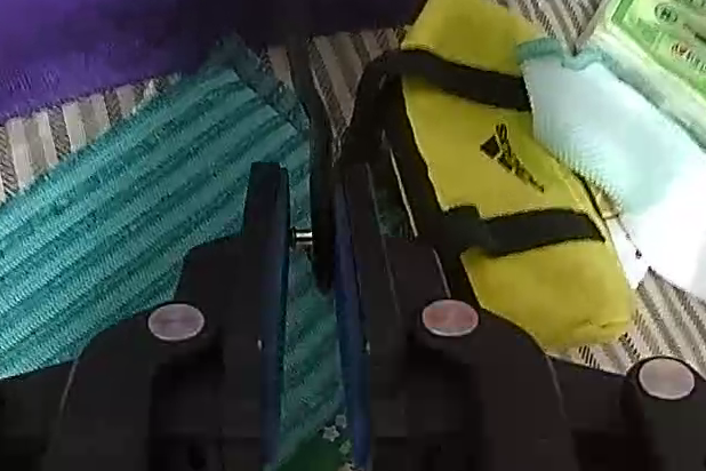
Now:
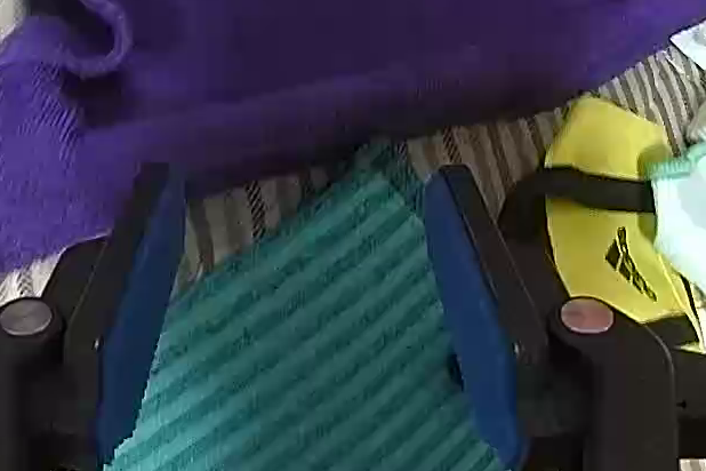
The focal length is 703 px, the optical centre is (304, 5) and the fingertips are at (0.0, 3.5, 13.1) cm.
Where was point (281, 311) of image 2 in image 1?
[127, 192]
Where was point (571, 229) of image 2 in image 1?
[436, 113]
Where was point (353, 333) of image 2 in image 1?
[201, 216]
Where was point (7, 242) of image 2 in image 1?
out of view
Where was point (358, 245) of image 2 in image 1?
[205, 131]
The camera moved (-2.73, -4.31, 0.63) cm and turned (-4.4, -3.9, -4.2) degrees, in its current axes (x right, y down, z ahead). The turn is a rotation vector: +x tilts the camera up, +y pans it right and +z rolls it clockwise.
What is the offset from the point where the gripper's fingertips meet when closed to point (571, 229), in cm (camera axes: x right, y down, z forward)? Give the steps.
Same point in image 1: (436, 113)
Lens distortion: too large to triangulate
Depth by eye ~ 17.3 cm
Right of the camera ~ 7.2 cm
Down from the camera ~ 6.0 cm
From the fingertips = (right, down, depth) - fingertips = (7.2, 6.0, 17.3) - (0.0, 3.5, 13.1) = (7.2, 2.5, 4.2) cm
Would the fingertips close on that exact spot? no
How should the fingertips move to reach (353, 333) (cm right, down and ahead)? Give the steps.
Same point in image 1: (201, 216)
Lens distortion: too large to triangulate
Depth by eye ~ 15.4 cm
Right of the camera ~ 1.2 cm
Down from the camera ~ 7.8 cm
From the fingertips = (right, down, depth) - fingertips = (1.2, 7.8, 15.4) - (0.0, 3.5, 13.1) = (1.2, 4.3, 2.3) cm
Would the fingertips close on that exact spot? no
